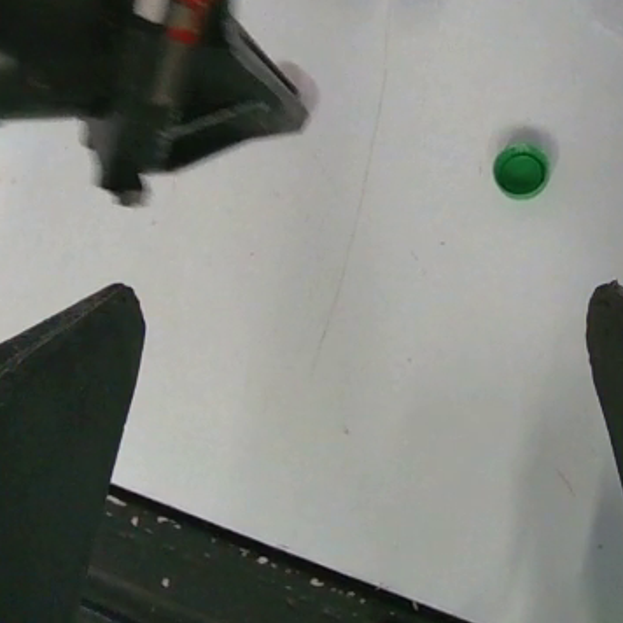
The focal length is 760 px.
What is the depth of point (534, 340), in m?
0.40
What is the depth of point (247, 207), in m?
0.47
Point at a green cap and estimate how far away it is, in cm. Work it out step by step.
Position in the image: (520, 165)
Edges: (521, 142), (521, 198)
Span in pixels = 198 − 142 = 56 px
Actual span ≈ 3.1 cm
Depth = focal length × actual span / span in pixels = 760 × 3.1 / 56 = 42.1 cm
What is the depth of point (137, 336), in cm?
14.7
